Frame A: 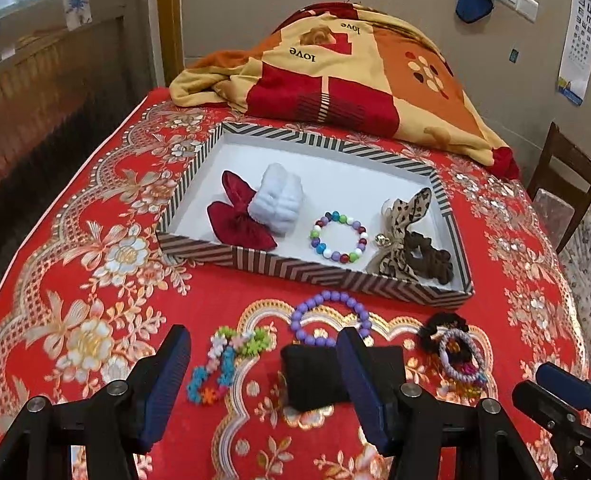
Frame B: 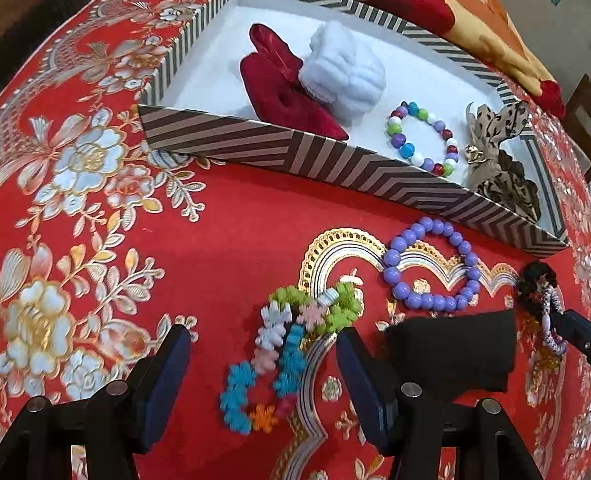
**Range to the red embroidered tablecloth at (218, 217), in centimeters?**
14.5

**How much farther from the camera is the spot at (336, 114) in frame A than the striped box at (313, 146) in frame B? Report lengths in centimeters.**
33.9

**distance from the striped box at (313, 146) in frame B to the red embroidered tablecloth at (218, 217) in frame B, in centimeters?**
5.9

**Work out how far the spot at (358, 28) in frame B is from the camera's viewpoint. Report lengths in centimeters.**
25.0

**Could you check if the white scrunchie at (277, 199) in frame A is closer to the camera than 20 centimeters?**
Nope

